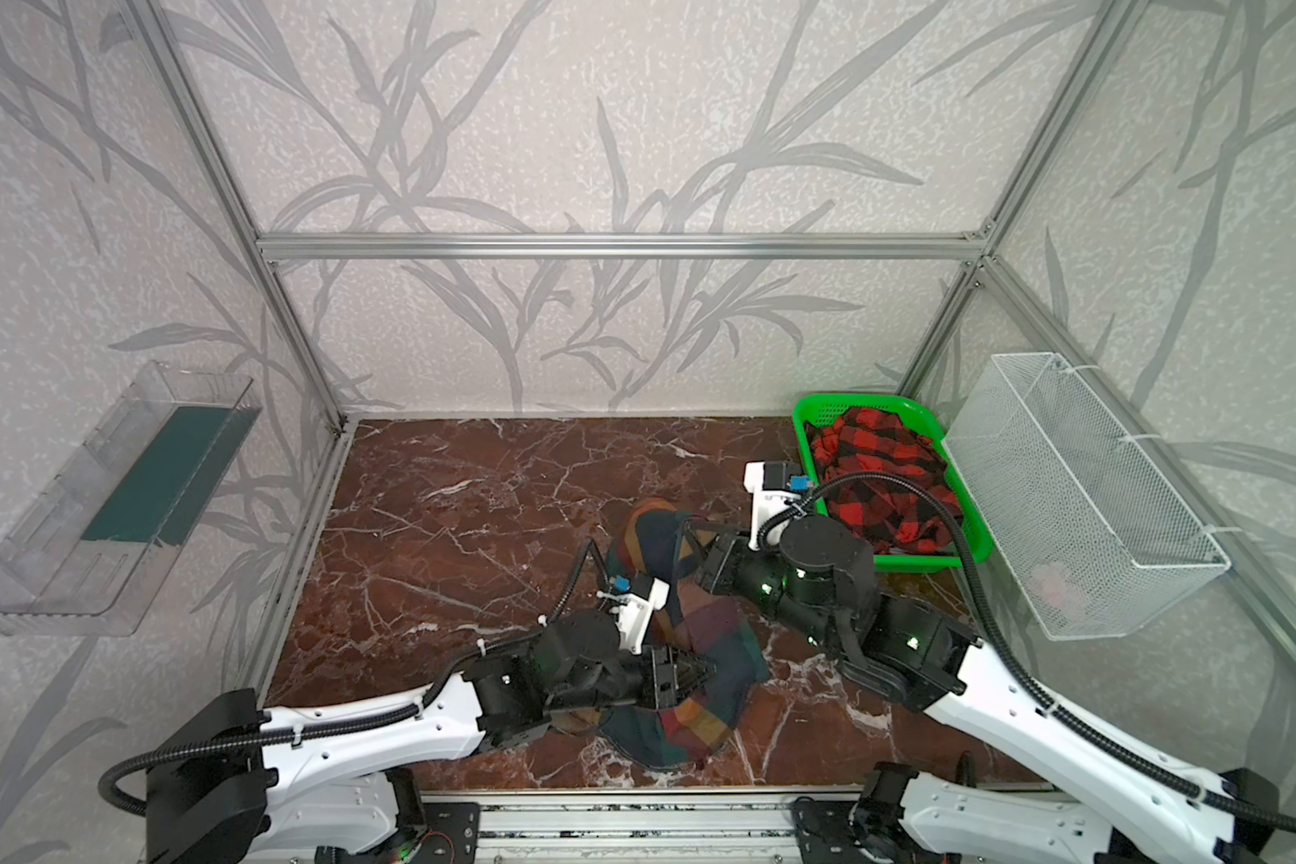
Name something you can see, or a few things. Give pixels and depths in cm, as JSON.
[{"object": "red black plaid shirt", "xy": [846, 445], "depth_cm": 110.4}, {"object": "pink object in basket", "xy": [1052, 581], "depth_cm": 75.6}, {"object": "white wire mesh basket", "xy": [1075, 539], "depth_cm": 80.6}, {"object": "aluminium frame bars", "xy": [995, 283], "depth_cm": 97.0}]
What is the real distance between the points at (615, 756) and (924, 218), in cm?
97.3
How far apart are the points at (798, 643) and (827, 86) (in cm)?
81.8
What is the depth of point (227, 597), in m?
0.928
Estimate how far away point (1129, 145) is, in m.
0.746
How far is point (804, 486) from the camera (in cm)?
57.6
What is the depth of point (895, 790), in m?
0.658
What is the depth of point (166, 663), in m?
0.798
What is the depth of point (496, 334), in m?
1.135
